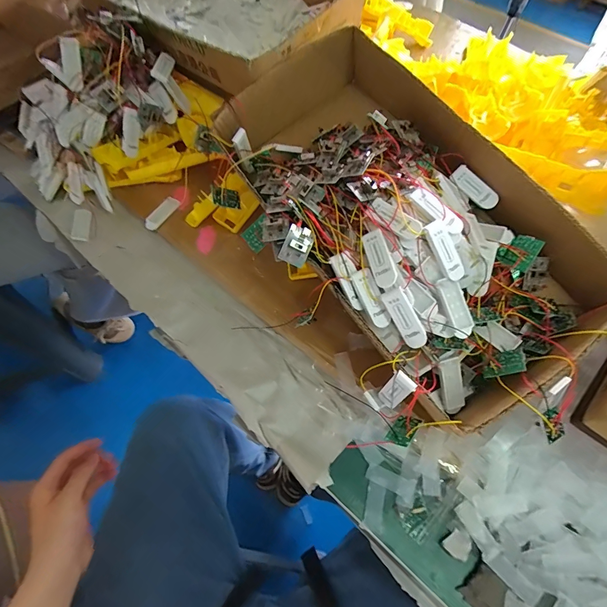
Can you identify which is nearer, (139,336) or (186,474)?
(186,474)

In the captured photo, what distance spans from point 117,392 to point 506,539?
1.266m

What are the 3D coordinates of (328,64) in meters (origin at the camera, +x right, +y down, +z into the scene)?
(0.032, -0.302, 0.441)

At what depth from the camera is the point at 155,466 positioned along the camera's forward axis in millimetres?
565

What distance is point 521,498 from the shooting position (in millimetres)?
332

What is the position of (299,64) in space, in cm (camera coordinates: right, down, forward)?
(-0.5, -29.4, 42.8)

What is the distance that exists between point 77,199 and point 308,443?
0.453 metres

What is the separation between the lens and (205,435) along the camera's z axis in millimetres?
613

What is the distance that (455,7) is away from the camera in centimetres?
148.3

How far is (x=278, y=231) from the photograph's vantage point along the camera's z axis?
1.115 feet

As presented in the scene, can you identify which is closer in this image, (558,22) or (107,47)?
(107,47)

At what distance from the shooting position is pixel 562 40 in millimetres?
1508

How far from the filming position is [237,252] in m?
0.479

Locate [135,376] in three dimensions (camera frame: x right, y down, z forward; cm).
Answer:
(-60.3, 26.3, 125.5)

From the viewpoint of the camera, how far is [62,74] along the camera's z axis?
0.453m

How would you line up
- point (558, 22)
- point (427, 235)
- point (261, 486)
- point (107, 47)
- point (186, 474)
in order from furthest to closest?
point (558, 22) > point (261, 486) > point (186, 474) > point (107, 47) > point (427, 235)

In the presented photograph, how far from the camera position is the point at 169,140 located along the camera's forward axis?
52.0cm

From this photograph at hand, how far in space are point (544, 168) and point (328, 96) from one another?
291mm

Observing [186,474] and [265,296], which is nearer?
[265,296]

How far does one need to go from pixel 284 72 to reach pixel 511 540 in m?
0.558

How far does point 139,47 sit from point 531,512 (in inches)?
27.46

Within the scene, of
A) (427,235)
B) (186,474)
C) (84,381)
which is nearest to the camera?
(427,235)

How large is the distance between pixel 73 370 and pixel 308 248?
1203mm
